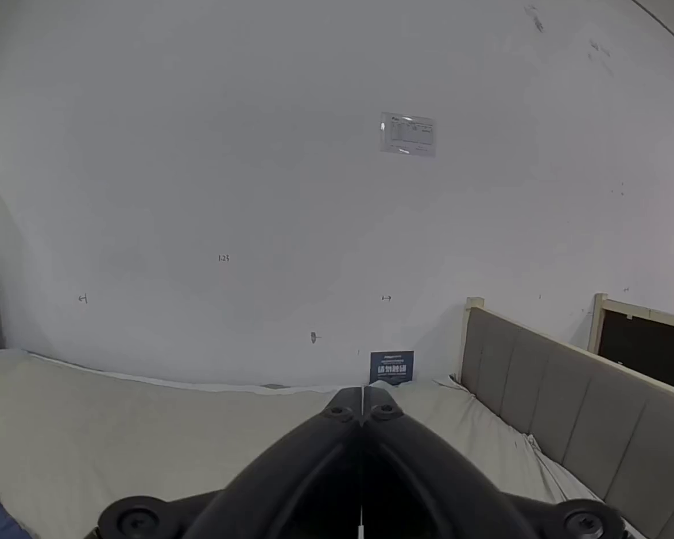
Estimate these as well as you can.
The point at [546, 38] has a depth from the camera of 46.3 in.
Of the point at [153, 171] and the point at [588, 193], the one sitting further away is the point at [588, 193].
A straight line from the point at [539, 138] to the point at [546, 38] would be 25.1 in long.
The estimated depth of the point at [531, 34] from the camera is 45.9 in.
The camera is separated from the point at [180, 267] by 44.2 in.
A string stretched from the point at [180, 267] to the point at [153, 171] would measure 14.8 in.
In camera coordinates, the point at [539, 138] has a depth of 48.2 in.
